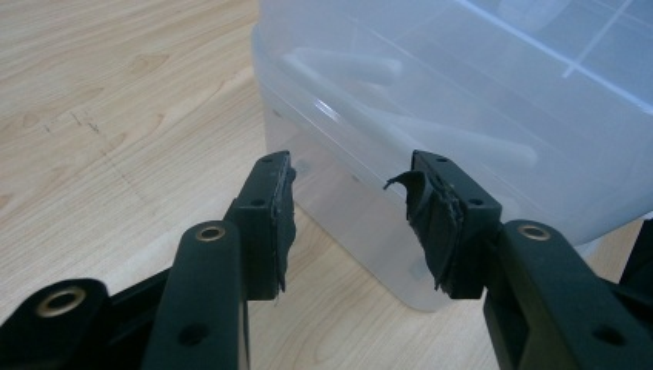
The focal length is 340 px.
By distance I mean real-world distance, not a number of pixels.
Input: How far is the spot at pixel (196, 335) from the spot at pixel (245, 51)?
Output: It's about 13.0 inches.
Input: Which one is more in the foreground, the spot at pixel (196, 335) or the spot at pixel (359, 299)?
Output: It looks like the spot at pixel (196, 335) is nearer.
Input: What's the camera's distance to the spot at pixel (308, 164)?
Output: Around 8.2 inches.
Input: Range to the spot at pixel (116, 198)?
Output: Maybe 9.4 inches.
Input: Quick one: depth of the spot at pixel (310, 82)?
Output: Depth: 6.5 inches.
